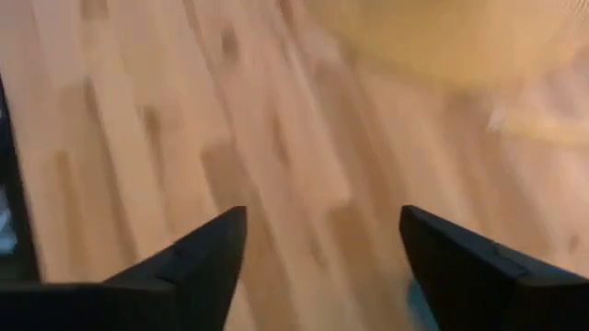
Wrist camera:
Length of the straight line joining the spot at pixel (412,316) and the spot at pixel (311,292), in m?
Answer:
0.095 meters
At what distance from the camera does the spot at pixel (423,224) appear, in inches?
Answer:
3.5 inches
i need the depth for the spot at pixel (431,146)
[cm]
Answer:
29.4 centimeters
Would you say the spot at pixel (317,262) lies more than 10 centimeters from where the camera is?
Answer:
Yes
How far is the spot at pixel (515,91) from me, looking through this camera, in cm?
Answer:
29.8 centimeters
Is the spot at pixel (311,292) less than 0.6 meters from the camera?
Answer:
Yes
